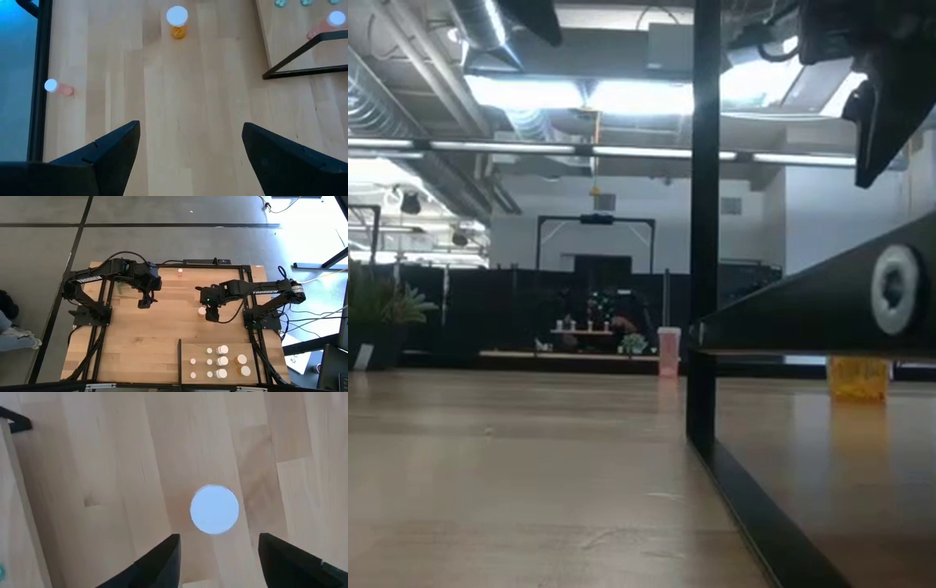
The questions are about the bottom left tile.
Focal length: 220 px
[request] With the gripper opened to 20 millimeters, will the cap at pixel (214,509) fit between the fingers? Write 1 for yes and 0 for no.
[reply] 0
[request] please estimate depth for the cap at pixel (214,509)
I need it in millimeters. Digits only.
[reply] 202
